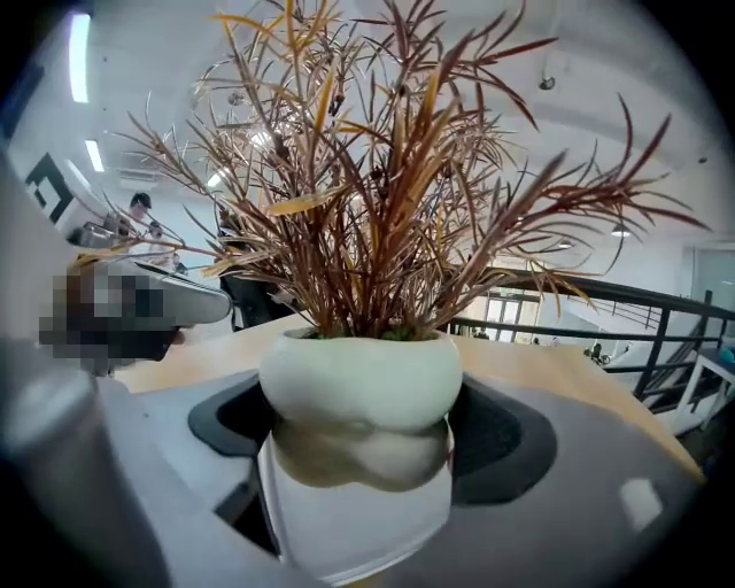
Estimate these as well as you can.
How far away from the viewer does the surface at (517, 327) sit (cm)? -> ~59.4cm
